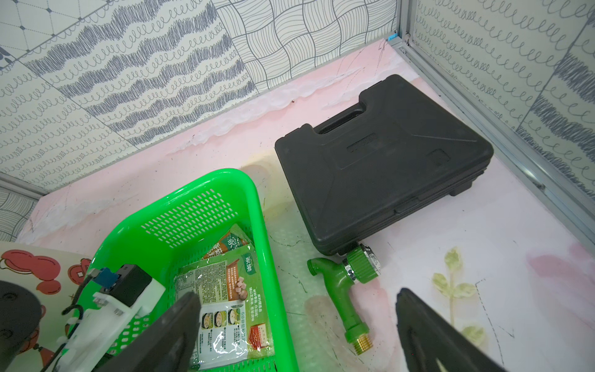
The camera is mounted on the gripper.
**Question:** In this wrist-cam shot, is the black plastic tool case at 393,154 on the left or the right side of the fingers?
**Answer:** Confirmed: right.

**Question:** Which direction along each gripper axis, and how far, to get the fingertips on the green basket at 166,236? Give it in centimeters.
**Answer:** Move the gripper 21.8 cm left, 14.5 cm down and 20.9 cm forward.

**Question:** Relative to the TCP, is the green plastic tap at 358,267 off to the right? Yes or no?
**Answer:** yes

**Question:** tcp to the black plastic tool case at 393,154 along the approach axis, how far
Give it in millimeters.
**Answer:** 191 mm ahead.

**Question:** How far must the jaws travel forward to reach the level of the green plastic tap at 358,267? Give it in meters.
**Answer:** Around 0.112 m forward.

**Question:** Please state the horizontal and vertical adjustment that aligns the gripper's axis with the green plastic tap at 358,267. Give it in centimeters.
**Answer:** Shift 7.2 cm right and 10.3 cm down.

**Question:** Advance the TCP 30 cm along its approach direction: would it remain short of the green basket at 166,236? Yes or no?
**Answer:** no

